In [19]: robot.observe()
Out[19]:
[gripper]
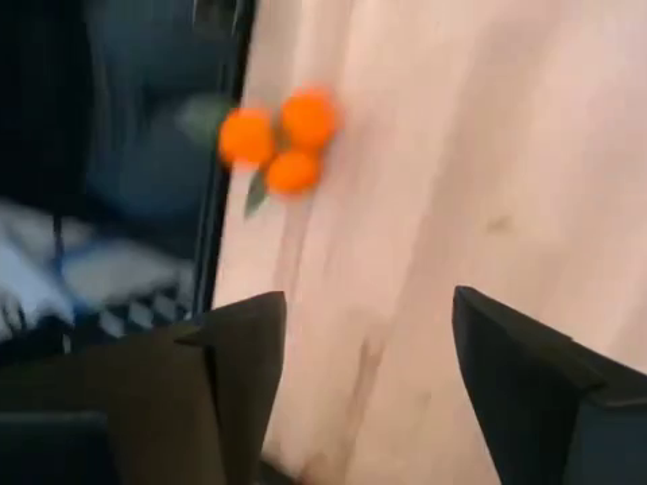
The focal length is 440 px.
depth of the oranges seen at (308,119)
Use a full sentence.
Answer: From the look of it, the oranges seen at (308,119) are 33.7 centimeters from the camera.
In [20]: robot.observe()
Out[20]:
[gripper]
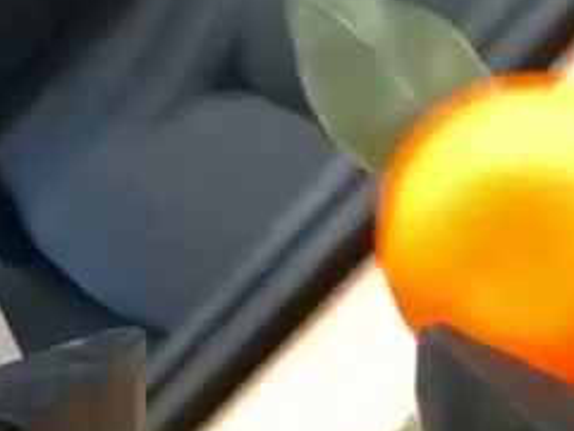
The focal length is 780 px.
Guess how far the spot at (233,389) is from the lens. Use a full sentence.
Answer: The range from the camera to the spot at (233,389) is 20.0 centimeters.
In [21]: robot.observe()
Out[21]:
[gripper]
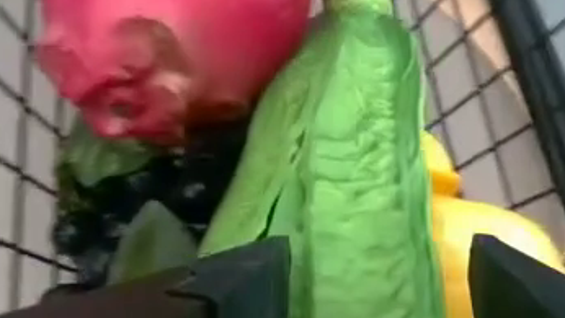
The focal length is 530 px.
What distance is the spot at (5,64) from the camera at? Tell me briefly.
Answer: The depth at the spot at (5,64) is 28.9 centimeters.
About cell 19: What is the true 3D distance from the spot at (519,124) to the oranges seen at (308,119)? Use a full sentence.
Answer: From the spot at (519,124) to the oranges seen at (308,119) it is 15.1 centimeters.
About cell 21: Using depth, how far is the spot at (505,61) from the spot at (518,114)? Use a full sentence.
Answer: The spot at (518,114) lies at a distance from the spot at (505,61) of about 4.1 centimeters.
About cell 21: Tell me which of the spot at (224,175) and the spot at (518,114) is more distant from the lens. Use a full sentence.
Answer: Between the spot at (224,175) and the spot at (518,114), the greater distance from the camera belongs to the spot at (518,114).
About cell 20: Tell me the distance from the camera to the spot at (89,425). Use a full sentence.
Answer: The camera is separated from the spot at (89,425) by 7.7 centimeters.
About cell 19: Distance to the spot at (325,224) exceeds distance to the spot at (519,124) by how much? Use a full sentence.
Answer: Along the viewing axis, the spot at (325,224) lies beyond the spot at (519,124) by 8.5 centimeters.
